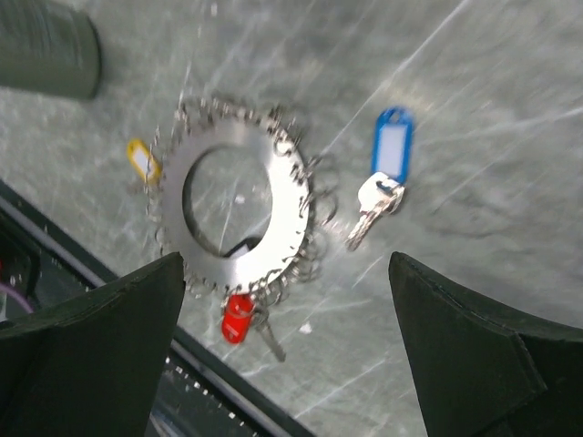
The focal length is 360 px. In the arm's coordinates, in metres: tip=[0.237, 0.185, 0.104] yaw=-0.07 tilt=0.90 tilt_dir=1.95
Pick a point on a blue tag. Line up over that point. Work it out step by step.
Blue tag: pixel (393, 129)
Where the gripper would land: (360, 233)
Error right in the image: about 0.021 m
Error up in the image: about 0.064 m
Image right, in the arm's axes = (cos(yaw), sin(yaw)) = (cos(-0.07), sin(-0.07)) = (0.998, -0.070)
Image up, in the arm's axes = (-sin(yaw), cos(yaw)) = (0.070, 0.998)
Move = error right * image right + error up * image up = 0.021 * (0.998, -0.070) + 0.064 * (0.070, 0.998) = (0.025, 0.062) m
New position = tip + move = (0.237, 0.185) + (0.025, 0.062) = (0.262, 0.247) m
Length of the move = sqrt(0.025^2 + 0.062^2) = 0.067 m
Already lined up (within 0.02 m)? 0.067 >= 0.02, so no
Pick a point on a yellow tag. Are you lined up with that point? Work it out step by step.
Yellow tag: pixel (138, 154)
Where the gripper would land: (360, 233)
Error right in the image: about -0.204 m
Error up in the image: about 0.058 m
Image right, in the arm's axes = (cos(yaw), sin(yaw)) = (cos(-0.07), sin(-0.07)) = (0.998, -0.070)
Image up, in the arm's axes = (-sin(yaw), cos(yaw)) = (0.070, 0.998)
Move = error right * image right + error up * image up = -0.204 * (0.998, -0.070) + 0.058 * (0.070, 0.998) = (-0.200, 0.072) m
New position = tip + move = (0.237, 0.185) + (-0.200, 0.072) = (0.037, 0.257) m
Length of the move = sqrt((-0.200)^2 + 0.072^2) = 0.213 m
Lined up (within 0.02 m)? 0.213 >= 0.02, so no
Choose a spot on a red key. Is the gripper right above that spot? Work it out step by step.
Red key: pixel (235, 325)
Where the gripper would land: (360, 233)
Error right in the image: about -0.100 m
Error up in the image: about -0.079 m
Image right, in the arm's axes = (cos(yaw), sin(yaw)) = (cos(-0.07), sin(-0.07)) = (0.998, -0.070)
Image up, in the arm's axes = (-sin(yaw), cos(yaw)) = (0.070, 0.998)
Move = error right * image right + error up * image up = -0.100 * (0.998, -0.070) + (-0.079) * (0.070, 0.998) = (-0.105, -0.072) m
New position = tip + move = (0.237, 0.185) + (-0.105, -0.072) = (0.132, 0.113) m
Length of the move = sqrt((-0.105)^2 + (-0.072)^2) = 0.127 m
Lined up (within 0.02 m)? 0.127 >= 0.02, so no
